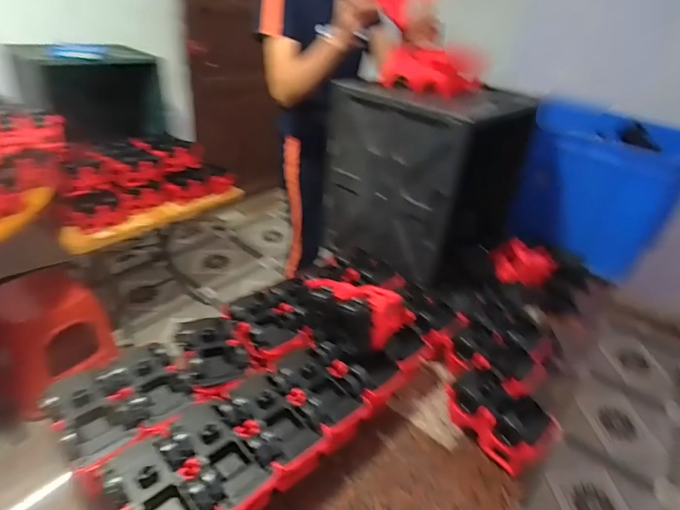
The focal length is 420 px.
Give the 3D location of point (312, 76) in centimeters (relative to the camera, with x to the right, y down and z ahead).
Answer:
(-7.0, -45.4, 106.2)

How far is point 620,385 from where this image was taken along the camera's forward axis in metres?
1.783

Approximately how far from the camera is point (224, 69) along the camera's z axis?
246.5 cm

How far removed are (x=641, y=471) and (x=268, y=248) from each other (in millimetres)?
1864

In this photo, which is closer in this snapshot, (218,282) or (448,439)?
(448,439)

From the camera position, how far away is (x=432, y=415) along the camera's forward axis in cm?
72.6

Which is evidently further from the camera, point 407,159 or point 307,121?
point 307,121

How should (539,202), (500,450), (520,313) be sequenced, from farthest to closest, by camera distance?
1. (539,202)
2. (520,313)
3. (500,450)

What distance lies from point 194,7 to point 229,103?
1.731ft

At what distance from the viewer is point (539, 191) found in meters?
1.233

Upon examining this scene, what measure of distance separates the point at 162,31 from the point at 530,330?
202.0 centimetres

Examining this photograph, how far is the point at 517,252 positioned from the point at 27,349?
1.531 m

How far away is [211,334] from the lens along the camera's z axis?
27.72 inches

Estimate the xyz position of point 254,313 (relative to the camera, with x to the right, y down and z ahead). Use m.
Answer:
(-0.155, 0.107, 0.761)

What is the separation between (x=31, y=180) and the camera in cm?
110.5

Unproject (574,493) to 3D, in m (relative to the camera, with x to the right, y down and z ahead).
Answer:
(0.739, 0.753, 1.319)

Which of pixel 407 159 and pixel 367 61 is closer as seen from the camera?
pixel 407 159

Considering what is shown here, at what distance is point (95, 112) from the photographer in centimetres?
149.1

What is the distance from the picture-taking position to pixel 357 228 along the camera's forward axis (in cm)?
104.5

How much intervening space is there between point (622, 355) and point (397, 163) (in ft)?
5.029

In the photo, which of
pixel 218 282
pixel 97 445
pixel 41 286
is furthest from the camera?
pixel 218 282

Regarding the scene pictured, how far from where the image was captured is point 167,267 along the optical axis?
2.244 metres

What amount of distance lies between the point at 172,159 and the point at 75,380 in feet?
3.463
